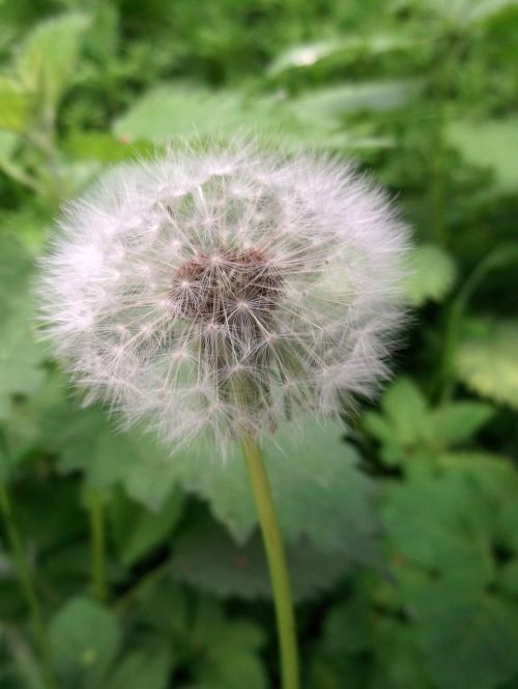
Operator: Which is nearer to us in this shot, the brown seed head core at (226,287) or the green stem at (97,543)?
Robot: The brown seed head core is closer to the camera.
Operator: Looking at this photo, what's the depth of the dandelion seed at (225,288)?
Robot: Roughly 142 mm.
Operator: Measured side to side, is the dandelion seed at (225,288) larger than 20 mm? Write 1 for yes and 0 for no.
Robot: 1
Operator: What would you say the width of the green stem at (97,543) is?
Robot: Just about 3 mm.
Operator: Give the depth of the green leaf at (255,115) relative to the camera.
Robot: Maybe 206 mm.
